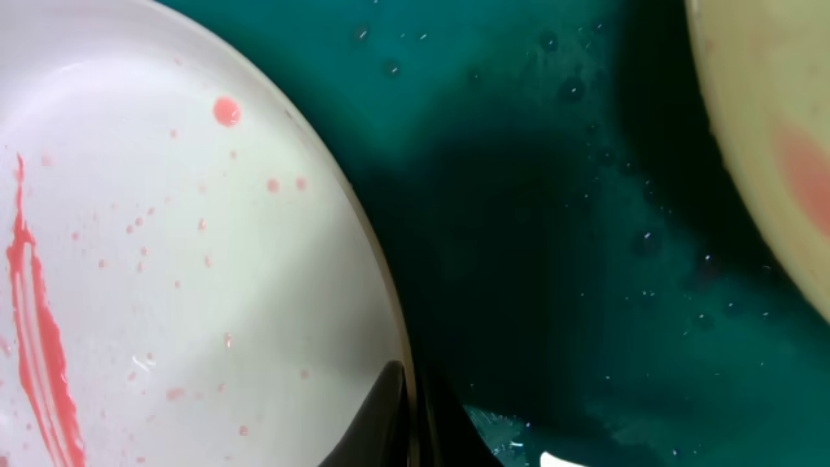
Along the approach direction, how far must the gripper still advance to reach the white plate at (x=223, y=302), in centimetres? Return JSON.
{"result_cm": 1.8}
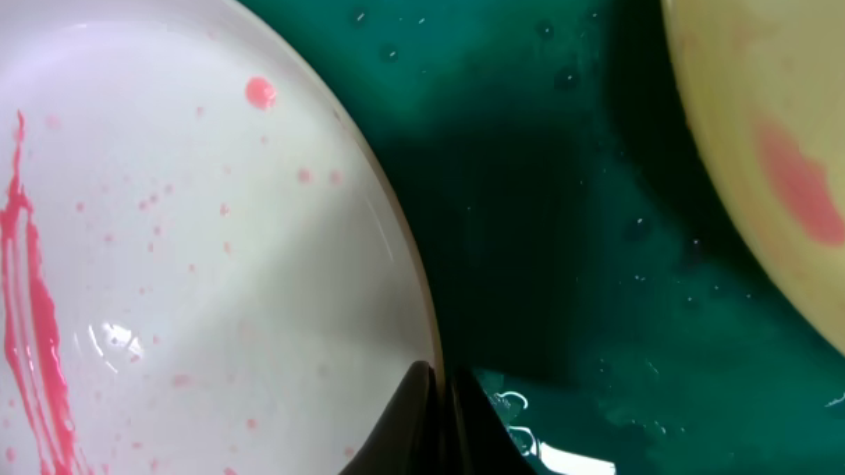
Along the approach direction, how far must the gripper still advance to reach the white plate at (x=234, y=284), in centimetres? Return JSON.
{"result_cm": 2.6}
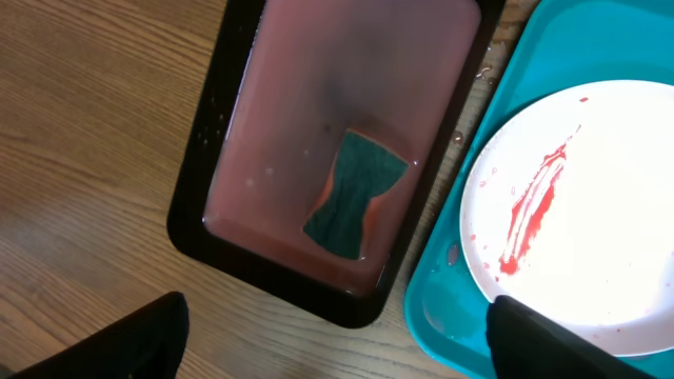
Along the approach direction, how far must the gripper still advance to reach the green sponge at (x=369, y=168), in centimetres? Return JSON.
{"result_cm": 16.4}
